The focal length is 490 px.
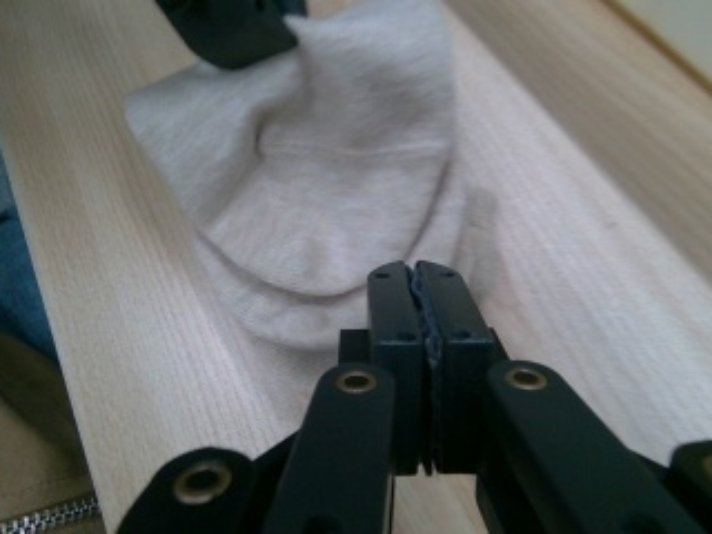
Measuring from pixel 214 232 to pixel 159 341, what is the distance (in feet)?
0.15

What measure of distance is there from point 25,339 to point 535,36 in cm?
25.9

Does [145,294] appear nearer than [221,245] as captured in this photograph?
No

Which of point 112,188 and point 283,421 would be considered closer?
point 283,421

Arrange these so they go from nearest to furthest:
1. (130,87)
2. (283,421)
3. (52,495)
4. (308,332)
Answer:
(308,332) < (283,421) < (52,495) < (130,87)

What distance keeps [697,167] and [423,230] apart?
0.10 m

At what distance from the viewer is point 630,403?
0.389 feet

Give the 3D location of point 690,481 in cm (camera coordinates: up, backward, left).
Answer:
(-2.2, -4.9, -3.5)

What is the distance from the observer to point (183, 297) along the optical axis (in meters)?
0.15

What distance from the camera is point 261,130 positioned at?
0.381ft

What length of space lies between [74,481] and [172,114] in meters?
0.13

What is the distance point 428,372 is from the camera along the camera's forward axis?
0.212ft

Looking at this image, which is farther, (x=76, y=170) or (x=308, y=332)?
(x=76, y=170)

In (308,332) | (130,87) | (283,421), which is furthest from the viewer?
(130,87)

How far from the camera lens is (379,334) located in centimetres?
6.5

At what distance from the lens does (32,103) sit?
0.606ft

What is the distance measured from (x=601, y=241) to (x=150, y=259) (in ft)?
0.44

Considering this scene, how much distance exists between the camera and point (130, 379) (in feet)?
0.46

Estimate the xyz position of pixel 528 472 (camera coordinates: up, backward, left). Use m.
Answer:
(-0.022, -0.051, -0.018)

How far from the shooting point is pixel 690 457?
5.1 centimetres

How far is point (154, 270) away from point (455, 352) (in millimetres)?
117

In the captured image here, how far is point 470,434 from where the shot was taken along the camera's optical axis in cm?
6.5

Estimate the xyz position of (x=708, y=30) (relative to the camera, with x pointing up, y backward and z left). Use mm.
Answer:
(68, -135, -101)
